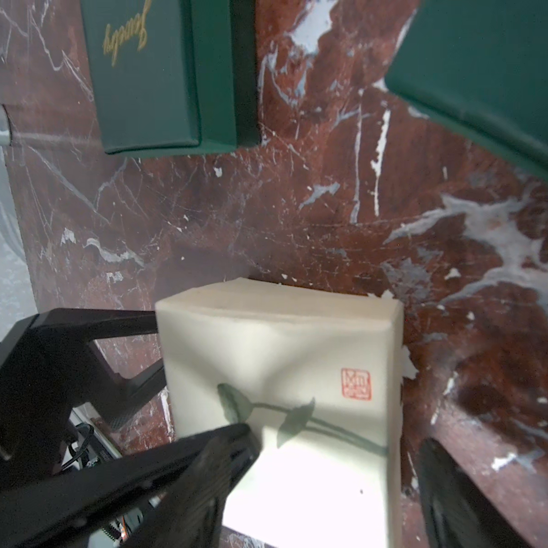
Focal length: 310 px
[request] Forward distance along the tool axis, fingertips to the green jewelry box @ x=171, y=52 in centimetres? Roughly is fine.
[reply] Something like 7 centimeters.
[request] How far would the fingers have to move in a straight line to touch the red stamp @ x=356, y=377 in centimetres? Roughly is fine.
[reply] About 3 centimeters.
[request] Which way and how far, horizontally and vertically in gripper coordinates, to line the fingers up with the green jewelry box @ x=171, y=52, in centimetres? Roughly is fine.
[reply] Move the gripper 5 centimeters left and 11 centimeters up.
